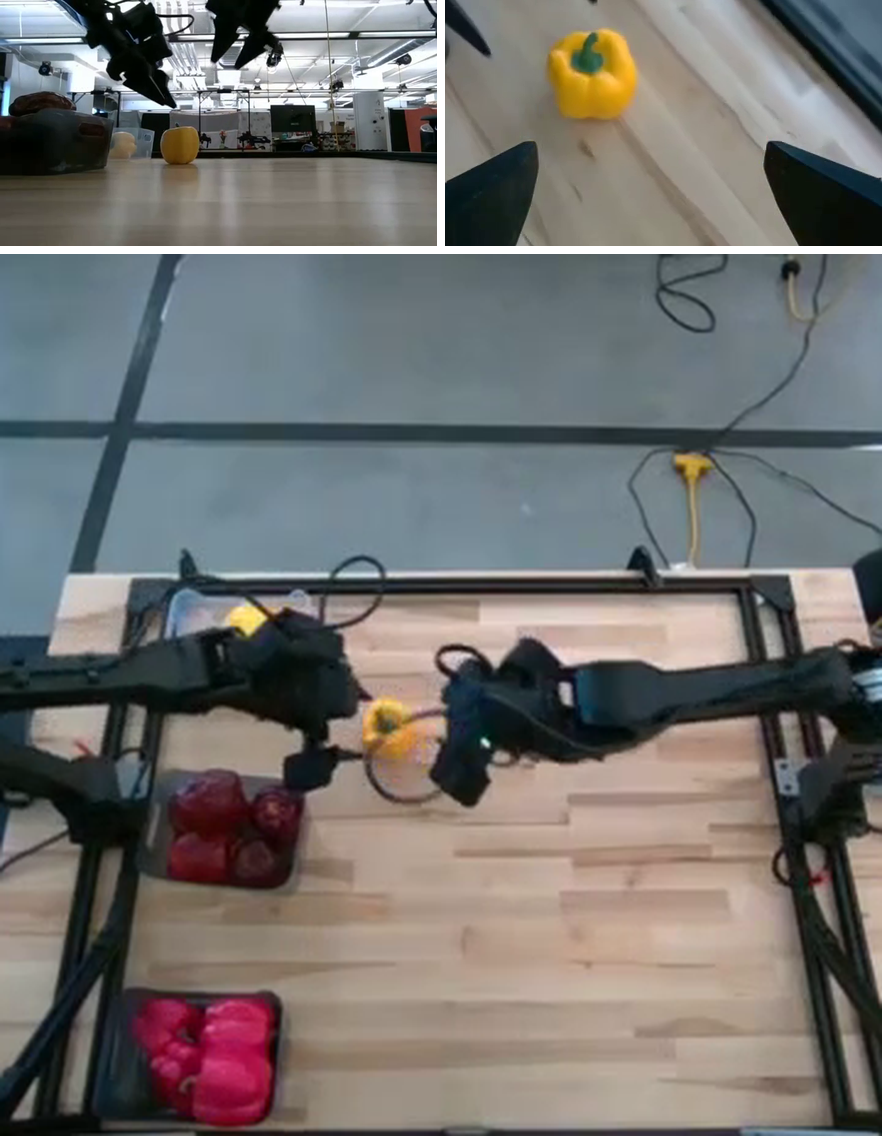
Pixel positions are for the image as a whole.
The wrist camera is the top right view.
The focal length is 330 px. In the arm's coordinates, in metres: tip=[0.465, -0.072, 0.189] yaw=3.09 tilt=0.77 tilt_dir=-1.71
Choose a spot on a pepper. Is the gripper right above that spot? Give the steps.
Pepper: pixel (594, 84)
Where the gripper would land: (625, 213)
Offset right in the picture ≈ -0.029 m
Offset up in the picture ≈ 0.090 m
Picture right, in the arm's axes = (cos(yaw), sin(yaw)) = (cos(3.09), sin(3.09)) = (-0.999, 0.052)
Picture up, in the arm's axes = (-sin(yaw), cos(yaw)) = (-0.052, -0.999)
Move = offset right × picture right + offset up × picture up = -0.029 × (-0.999, 0.052) + 0.090 × (-0.052, -0.999) = (0.024, -0.091) m
Goal = tip + move = (0.465, -0.072) + (0.024, -0.091) = (0.489, -0.163) m
Distance to move = √(0.024² + (-0.091)²) = 0.094 m
Lined up (within 0.02 m)? 0.094 ≥ 0.02, so no
